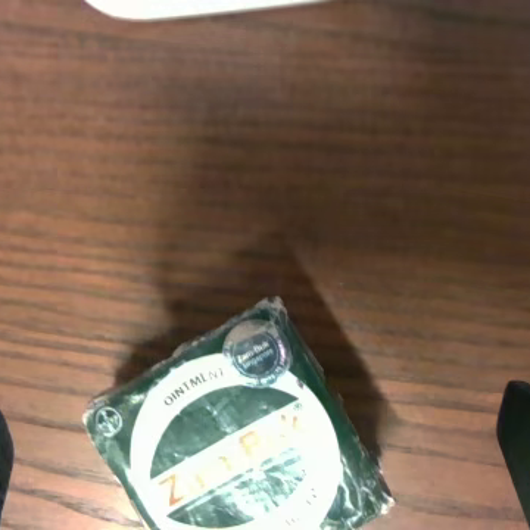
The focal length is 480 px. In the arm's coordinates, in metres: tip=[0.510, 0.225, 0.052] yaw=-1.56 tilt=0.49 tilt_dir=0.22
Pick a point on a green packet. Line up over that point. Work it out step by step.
Green packet: at (224, 435)
Where the gripper would land: (251, 408)
Offset right in the image ≈ -0.007 m
Offset up in the image ≈ -0.007 m
Image right, in the arm's axes = (cos(yaw), sin(yaw)) = (cos(-1.56), sin(-1.56)) = (0.011, -1.000)
Image up, in the arm's axes = (-sin(yaw), cos(yaw)) = (1.000, 0.011)
Move = offset right × image right + offset up × image up = -0.007 × (0.011, -1.000) + (-0.007) × (1.000, 0.011) = (-0.007, 0.007) m
Goal = tip + move = (0.510, 0.225) + (-0.007, 0.007) = (0.503, 0.232) m
Length of the move = √((-0.007)² + 0.007²) = 0.010 m
Lined up to begin with (within 0.02 m)? 0.010 < 0.02, so yes
